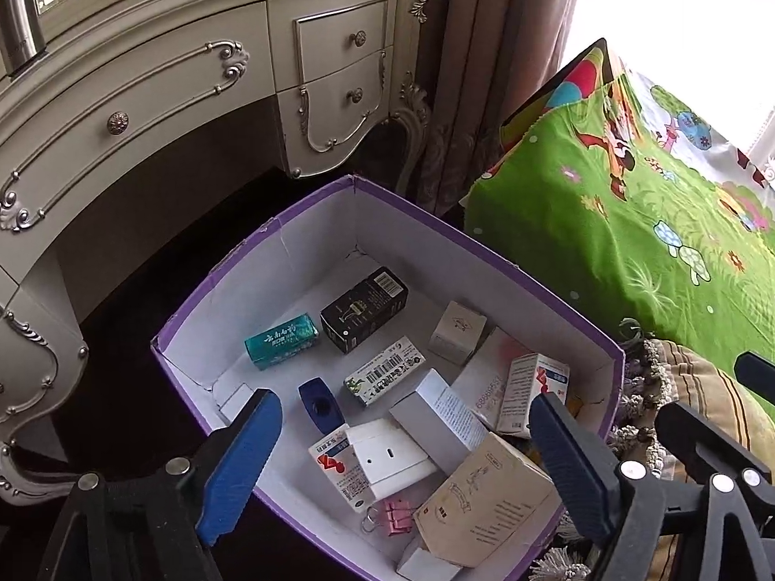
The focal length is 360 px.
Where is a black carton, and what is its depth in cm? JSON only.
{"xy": [364, 310], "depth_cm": 33.2}
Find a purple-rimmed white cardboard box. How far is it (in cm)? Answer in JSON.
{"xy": [556, 305], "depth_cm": 27.1}
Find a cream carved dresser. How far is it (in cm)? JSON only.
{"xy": [179, 87], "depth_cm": 31.1}
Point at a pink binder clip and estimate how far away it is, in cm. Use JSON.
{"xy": [390, 515], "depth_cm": 26.0}
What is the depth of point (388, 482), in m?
0.248
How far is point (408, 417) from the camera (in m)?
0.274
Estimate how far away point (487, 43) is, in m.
0.563
